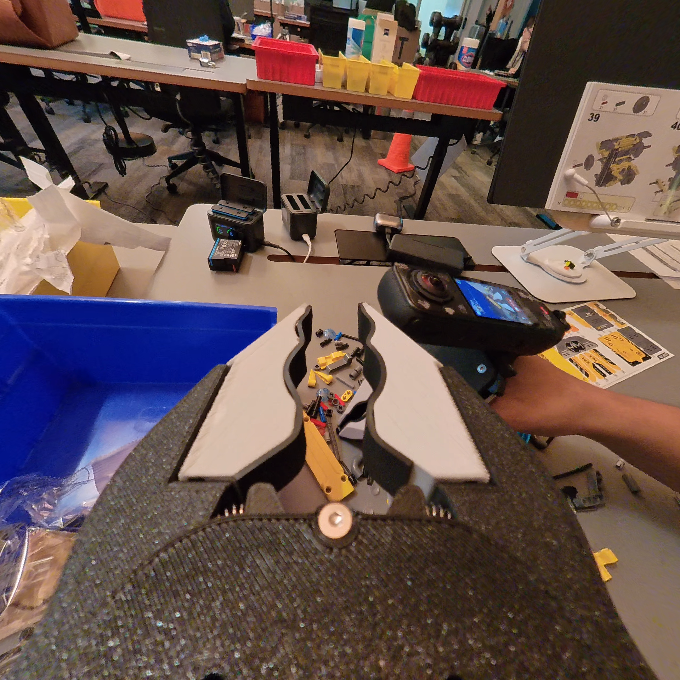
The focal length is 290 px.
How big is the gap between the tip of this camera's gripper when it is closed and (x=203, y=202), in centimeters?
230.9

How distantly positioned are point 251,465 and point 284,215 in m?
0.51

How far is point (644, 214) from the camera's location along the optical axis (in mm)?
365

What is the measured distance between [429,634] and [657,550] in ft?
1.20

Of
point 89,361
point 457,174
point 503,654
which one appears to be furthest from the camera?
point 457,174

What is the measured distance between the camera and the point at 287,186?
2378 millimetres

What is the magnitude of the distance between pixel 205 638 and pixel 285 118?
1.71 m

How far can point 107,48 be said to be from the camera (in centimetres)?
134.0

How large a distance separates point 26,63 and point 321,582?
76.58 inches

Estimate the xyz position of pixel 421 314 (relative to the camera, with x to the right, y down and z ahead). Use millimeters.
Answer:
(40, -12, 138)

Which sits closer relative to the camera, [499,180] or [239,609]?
[239,609]

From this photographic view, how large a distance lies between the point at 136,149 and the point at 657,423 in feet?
10.66

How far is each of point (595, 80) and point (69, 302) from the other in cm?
55.3

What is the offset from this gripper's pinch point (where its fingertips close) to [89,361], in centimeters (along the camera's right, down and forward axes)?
(-22.9, 3.4, 10.8)

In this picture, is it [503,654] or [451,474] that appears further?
[451,474]

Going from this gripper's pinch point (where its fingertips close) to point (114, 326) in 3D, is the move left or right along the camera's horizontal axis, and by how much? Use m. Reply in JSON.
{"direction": "left", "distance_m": 0.187}

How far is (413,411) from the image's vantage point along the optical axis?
7.9cm

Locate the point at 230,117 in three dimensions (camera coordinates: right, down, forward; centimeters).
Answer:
(-61.8, -125.3, 160.3)

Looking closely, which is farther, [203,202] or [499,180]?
[203,202]

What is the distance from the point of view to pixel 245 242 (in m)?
0.45

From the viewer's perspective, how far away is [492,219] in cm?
240.6

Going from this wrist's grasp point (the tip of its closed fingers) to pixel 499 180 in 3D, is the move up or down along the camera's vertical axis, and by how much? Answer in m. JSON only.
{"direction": "up", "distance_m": 0.179}

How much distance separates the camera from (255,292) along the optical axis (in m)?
0.40

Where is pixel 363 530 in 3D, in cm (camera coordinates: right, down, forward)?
(0.4, 3.4, 5.1)

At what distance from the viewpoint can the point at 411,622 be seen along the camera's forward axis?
4.1cm

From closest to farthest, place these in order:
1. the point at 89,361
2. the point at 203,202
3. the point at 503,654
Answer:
the point at 503,654, the point at 89,361, the point at 203,202

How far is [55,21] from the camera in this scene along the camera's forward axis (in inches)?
47.11
